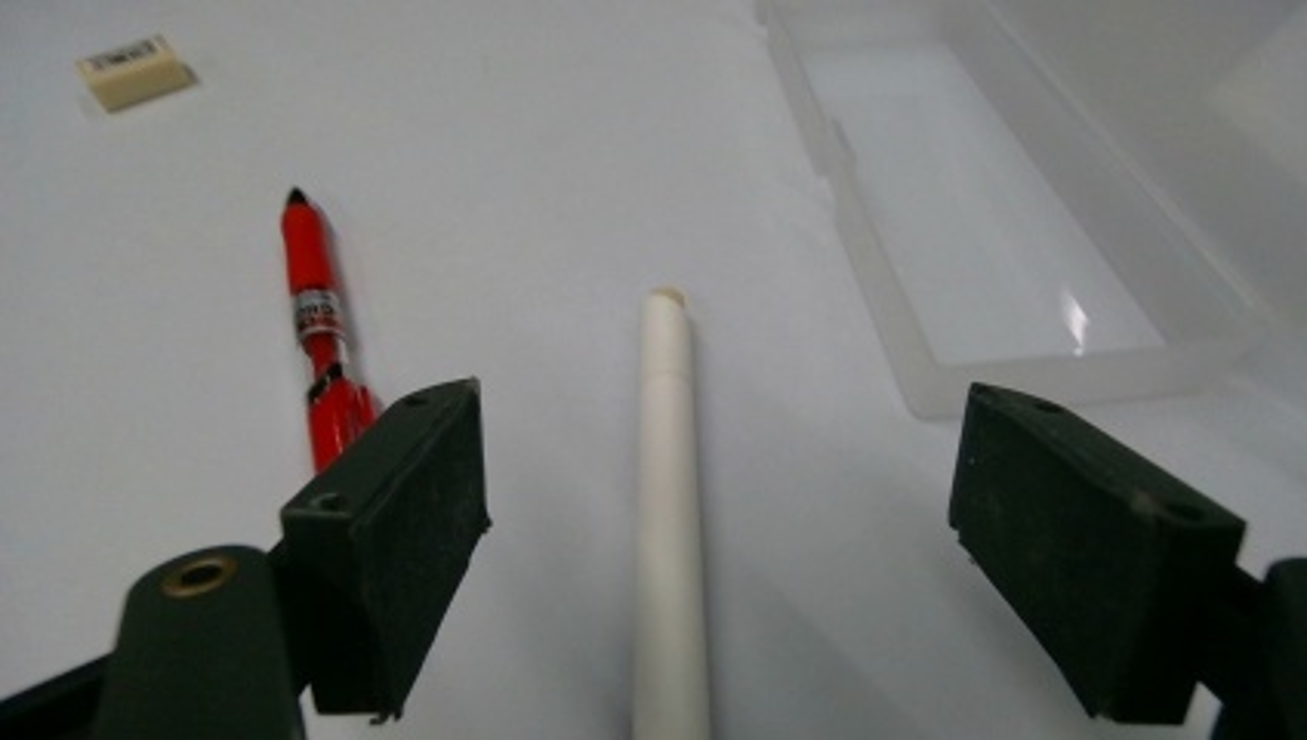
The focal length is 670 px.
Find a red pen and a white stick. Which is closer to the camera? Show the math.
Red pen: at (315, 331), depth ≈ 16.8 cm
White stick: at (673, 510), depth ≈ 13.4 cm
Compare the depths: 13.4 < 16.8
Closer to the camera: white stick
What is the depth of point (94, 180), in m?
0.232
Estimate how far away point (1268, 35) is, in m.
0.246
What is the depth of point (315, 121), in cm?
24.7
